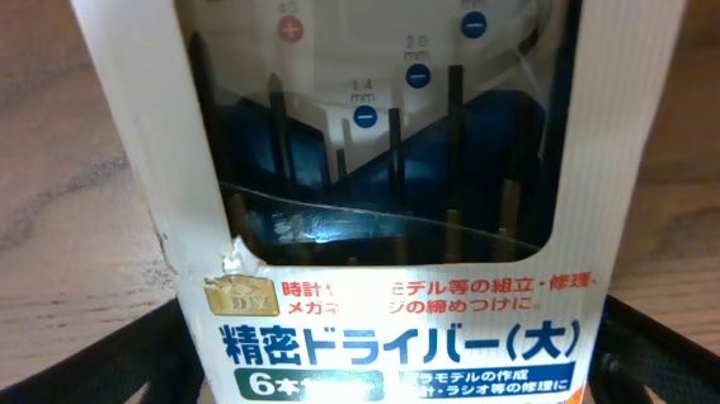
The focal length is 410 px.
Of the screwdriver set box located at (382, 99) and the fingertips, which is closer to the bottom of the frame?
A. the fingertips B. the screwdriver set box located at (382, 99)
A
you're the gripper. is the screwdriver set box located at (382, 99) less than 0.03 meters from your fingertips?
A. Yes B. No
B
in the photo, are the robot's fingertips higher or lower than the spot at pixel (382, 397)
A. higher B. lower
A
